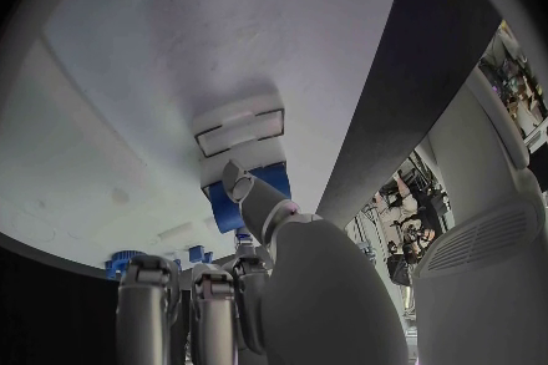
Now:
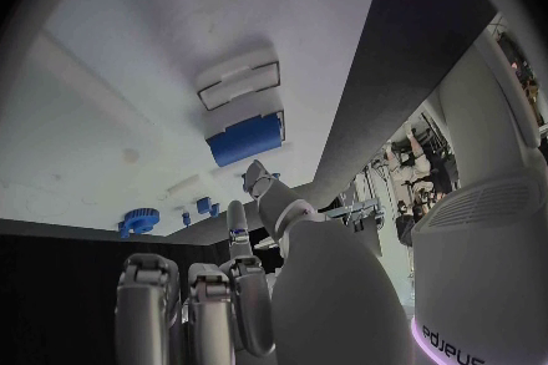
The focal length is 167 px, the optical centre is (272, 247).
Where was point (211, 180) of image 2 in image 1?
[204, 228]
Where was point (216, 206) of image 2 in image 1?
[208, 254]
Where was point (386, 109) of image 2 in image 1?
[383, 156]
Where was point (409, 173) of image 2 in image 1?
[397, 214]
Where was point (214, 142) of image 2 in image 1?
[210, 190]
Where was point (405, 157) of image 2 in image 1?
[392, 198]
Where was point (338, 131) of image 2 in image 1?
[335, 181]
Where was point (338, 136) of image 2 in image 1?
[335, 186]
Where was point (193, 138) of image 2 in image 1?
[188, 185]
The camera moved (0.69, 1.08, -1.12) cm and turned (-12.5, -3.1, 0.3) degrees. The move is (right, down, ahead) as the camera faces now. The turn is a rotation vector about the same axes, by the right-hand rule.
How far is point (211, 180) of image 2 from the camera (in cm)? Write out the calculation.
Match in image 1: (204, 228)
Lens distortion: too large to triangulate
Depth ≈ 21.7 cm
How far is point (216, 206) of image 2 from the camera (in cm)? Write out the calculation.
Match in image 1: (208, 254)
Lens distortion: too large to triangulate
Depth ≈ 29.2 cm
